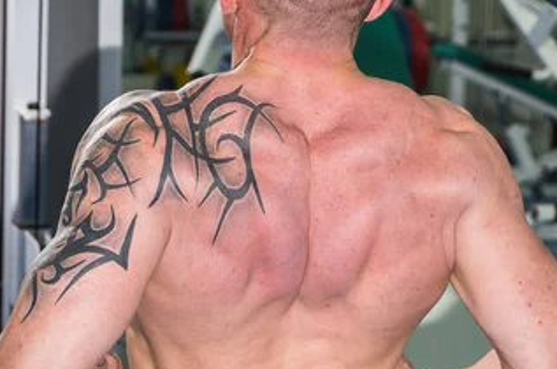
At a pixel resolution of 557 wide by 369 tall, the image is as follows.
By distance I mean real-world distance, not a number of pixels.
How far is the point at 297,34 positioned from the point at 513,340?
46cm

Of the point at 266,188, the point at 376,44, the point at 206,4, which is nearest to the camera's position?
the point at 266,188

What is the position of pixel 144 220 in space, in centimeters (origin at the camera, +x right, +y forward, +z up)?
(-14, 139, -4)

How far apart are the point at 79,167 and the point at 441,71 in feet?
10.9

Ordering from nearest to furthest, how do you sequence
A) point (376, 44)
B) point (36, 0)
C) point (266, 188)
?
point (266, 188), point (36, 0), point (376, 44)

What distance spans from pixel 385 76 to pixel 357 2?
7.07 feet

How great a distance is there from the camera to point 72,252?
1400 millimetres

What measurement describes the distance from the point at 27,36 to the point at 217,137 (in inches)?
58.4

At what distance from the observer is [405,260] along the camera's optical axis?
152cm

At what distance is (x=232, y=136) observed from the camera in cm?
145

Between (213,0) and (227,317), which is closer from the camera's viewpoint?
(227,317)

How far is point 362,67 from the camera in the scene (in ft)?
11.6

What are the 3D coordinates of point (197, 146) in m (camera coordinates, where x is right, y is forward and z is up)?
(-0.09, 1.44, 0.04)

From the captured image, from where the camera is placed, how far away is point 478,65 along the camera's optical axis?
179 inches

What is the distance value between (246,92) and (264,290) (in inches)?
9.0

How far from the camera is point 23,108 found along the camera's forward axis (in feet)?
9.28

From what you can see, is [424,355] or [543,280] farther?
[424,355]

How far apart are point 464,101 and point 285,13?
332cm

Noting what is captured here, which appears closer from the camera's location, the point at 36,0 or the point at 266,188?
the point at 266,188

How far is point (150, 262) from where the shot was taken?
1395mm

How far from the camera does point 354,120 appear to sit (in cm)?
149

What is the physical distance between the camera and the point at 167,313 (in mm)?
1462

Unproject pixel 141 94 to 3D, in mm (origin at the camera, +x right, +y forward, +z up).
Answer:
(-160, 1504, 106)
